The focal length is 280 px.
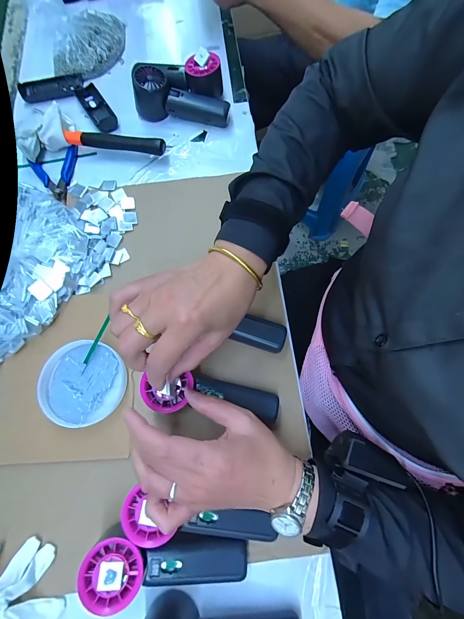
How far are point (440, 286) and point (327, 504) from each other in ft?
0.68

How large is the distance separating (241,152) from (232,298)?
0.32 m

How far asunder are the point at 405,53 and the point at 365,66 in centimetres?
3.7

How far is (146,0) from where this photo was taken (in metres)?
0.59

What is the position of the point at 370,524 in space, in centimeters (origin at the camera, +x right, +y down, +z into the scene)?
(12.2, 18.9, 24.9)

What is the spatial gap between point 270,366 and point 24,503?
32.5cm

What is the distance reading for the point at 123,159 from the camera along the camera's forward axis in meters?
0.46

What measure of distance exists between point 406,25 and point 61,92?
544 millimetres

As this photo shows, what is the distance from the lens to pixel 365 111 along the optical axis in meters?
0.25

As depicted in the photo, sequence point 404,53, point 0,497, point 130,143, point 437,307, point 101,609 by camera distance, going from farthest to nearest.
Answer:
point 130,143 → point 0,497 → point 101,609 → point 404,53 → point 437,307

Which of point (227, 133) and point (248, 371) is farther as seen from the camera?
point (227, 133)

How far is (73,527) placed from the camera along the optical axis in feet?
1.05

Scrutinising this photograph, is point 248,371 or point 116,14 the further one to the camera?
point 116,14

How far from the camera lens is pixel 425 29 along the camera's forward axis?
195 mm

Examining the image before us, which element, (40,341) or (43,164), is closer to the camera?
(40,341)

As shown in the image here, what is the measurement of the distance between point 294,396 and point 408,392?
0.572 feet

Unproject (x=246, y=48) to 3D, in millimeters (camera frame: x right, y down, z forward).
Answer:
(33, -585, 634)

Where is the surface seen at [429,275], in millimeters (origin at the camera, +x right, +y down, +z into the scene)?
(131, -23, 188)

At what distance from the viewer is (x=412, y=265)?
0.20m

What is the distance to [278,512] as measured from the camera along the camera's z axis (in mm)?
250

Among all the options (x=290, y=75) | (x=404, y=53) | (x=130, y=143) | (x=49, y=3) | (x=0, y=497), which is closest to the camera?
(x=404, y=53)

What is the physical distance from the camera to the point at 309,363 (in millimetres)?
410

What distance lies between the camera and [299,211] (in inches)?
11.26
